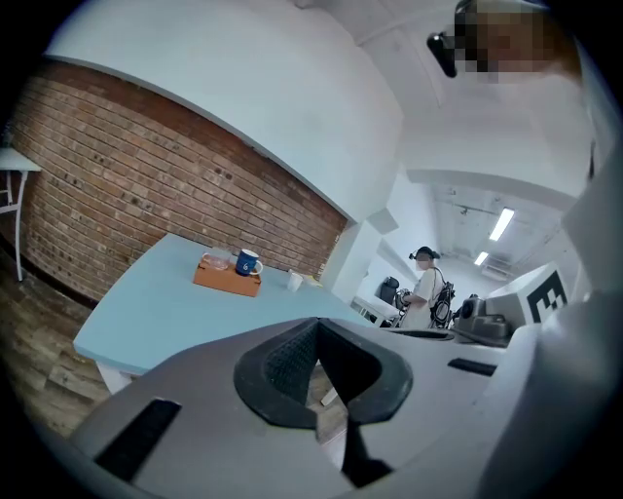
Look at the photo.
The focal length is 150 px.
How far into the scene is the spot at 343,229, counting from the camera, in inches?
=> 55.1in.
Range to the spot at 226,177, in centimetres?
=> 73.2cm.
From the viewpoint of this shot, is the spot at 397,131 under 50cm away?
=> No.
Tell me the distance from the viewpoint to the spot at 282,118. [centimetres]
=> 67.5cm.
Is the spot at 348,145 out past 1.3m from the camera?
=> No.
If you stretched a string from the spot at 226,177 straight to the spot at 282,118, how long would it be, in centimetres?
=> 47.7cm.
